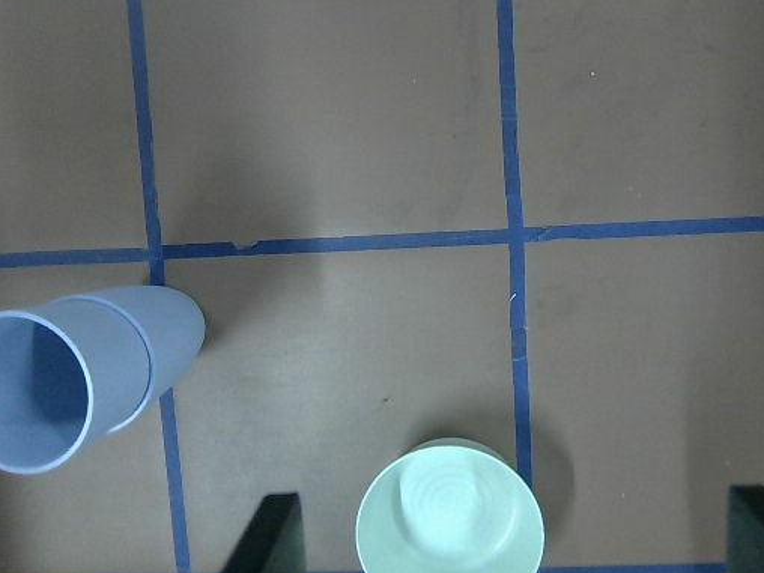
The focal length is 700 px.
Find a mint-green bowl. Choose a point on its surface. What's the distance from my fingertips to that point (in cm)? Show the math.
Where the fingertips would meet: pixel (510, 504), depth ≈ 16.0 cm
Mint-green bowl: pixel (450, 534), depth ≈ 48.7 cm
Ahead = object depth - fingertip depth = 48.7 - 16.0 = 32.7 cm
Right of the fingertips ≈ -1.8 cm
Down from the fingertips ≈ 13.8 cm
Total distance = sqrt(ahead^2 + right^2 + down^2) = sqrt(32.7^2 + (-1.8)^2 + 13.8^2) = 35.5 cm
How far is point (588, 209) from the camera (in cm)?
45.9
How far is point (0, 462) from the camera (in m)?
0.33
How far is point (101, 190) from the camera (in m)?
0.47
